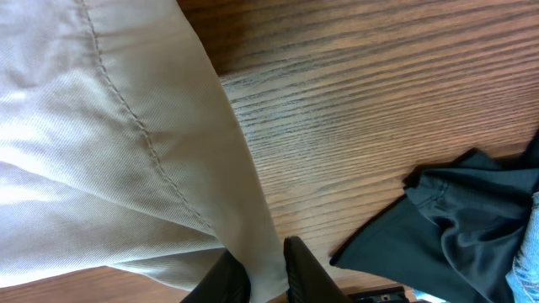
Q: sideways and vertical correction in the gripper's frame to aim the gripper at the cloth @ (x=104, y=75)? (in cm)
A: To center the cloth @ (x=104, y=75) on the tool axis, the gripper moves 7.9 cm to the left and 5.0 cm up.
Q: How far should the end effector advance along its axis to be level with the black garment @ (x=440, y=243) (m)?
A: Roughly 0.106 m ahead of the tips.
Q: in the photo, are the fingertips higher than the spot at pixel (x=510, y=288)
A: Yes.
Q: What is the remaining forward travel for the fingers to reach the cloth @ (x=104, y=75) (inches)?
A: 2.5 in or so.
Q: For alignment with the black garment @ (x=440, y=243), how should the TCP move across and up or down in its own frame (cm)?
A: Move the gripper 14.7 cm to the right and 9.7 cm down.
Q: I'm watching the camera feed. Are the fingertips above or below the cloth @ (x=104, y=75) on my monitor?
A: The fingertips appear below the cloth @ (x=104, y=75) in the photo.
